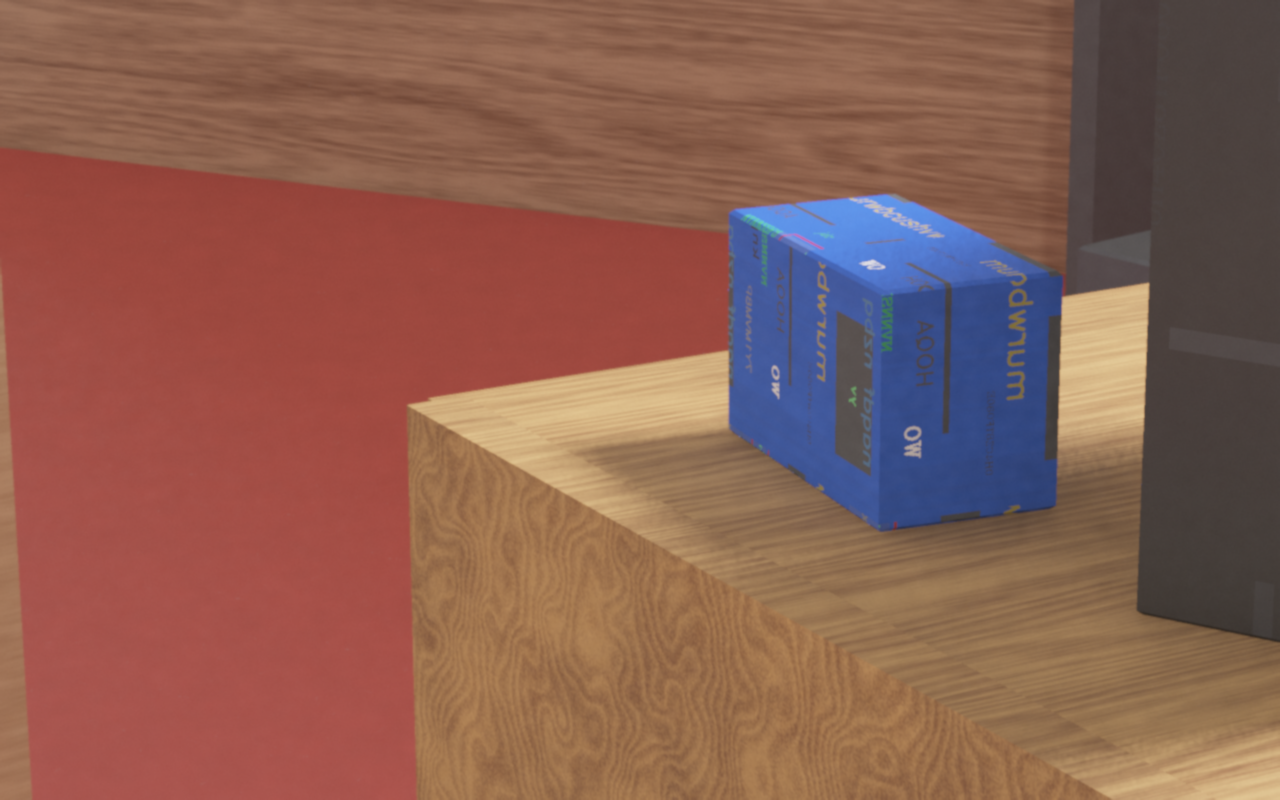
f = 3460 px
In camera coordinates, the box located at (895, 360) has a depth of 0.63 m.
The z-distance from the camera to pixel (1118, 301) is 0.79 m.
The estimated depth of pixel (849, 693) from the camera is 0.58 m.
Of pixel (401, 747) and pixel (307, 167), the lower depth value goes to pixel (401, 747).
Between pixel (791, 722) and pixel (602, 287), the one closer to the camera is pixel (791, 722).
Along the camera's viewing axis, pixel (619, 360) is 4.38 m out.
